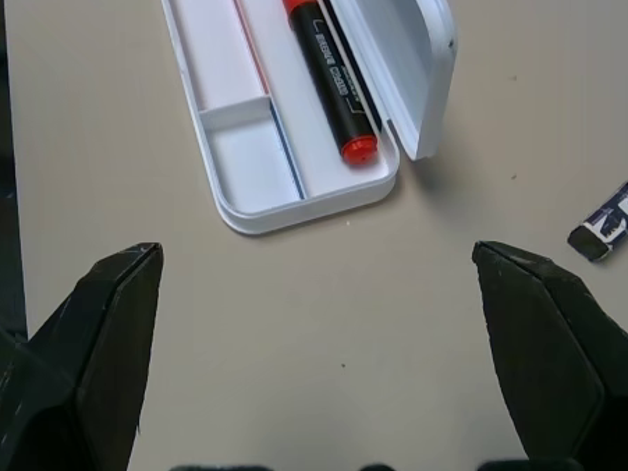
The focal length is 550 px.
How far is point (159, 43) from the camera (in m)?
0.299
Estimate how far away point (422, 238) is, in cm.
24.8
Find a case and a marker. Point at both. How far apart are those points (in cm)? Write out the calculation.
Case: pixel (255, 162), depth ≈ 26.3 cm
Marker: pixel (325, 63), depth ≈ 26.9 cm
Difference in the image plane ≈ 6.0 cm
Depth difference = 26.9 − 26.3 = 0.6 cm
Straight-line distance = √(difference in the image plane² + depth difference²) = √(6.0² + 0.6²) = 6.0 cm
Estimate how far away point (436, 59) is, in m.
0.175
